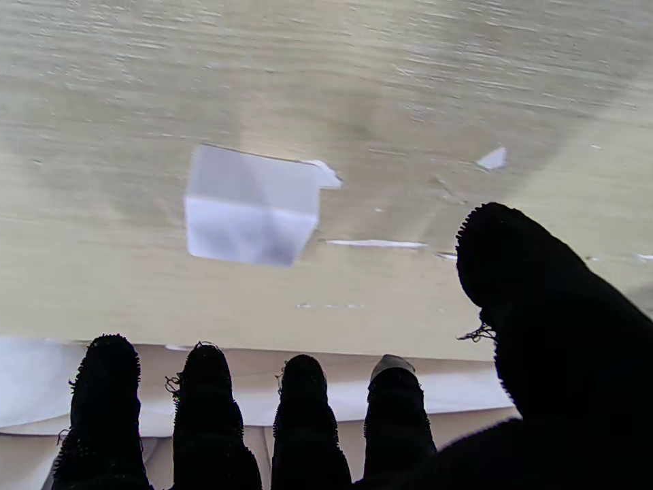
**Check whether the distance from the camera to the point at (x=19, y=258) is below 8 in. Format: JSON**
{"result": false}

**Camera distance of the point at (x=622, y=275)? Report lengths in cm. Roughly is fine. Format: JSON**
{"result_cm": 30}

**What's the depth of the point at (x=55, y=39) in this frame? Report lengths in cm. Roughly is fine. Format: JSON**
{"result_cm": 12}

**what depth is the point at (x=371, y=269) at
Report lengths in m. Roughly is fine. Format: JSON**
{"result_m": 0.28}

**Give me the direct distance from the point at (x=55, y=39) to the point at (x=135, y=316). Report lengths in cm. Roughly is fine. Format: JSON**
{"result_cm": 34}

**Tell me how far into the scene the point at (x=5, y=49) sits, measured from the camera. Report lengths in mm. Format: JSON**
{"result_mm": 119}

